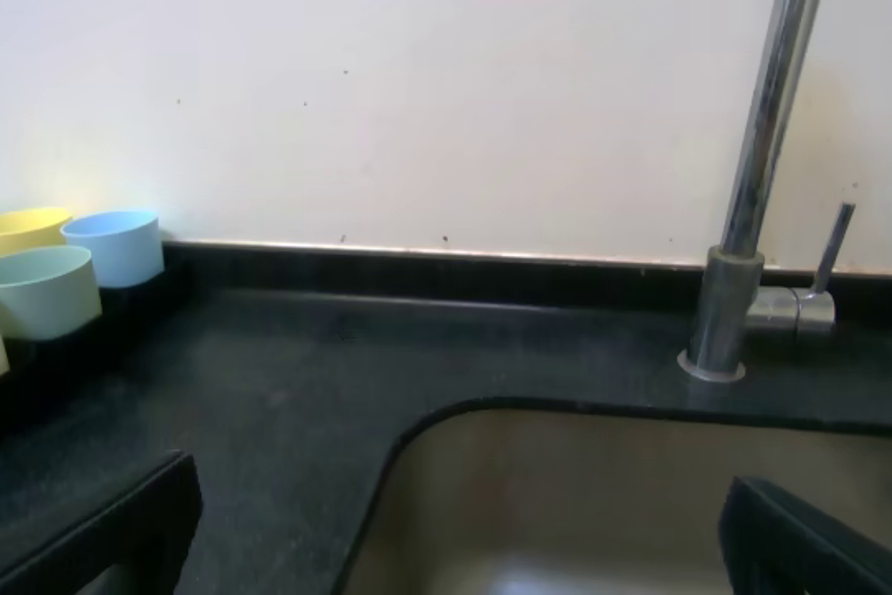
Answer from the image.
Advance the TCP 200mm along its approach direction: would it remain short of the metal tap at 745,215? yes
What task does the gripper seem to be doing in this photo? No clear task is under way; the open, empty gripper is just positioned over the edge of a sink.
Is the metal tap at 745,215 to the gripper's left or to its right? right
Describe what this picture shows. An open gripper with two dark fingers faces a dark countertop with a sink, a metal tap and some pastel-coloured cups on the left, against a pale wall.
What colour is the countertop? Black
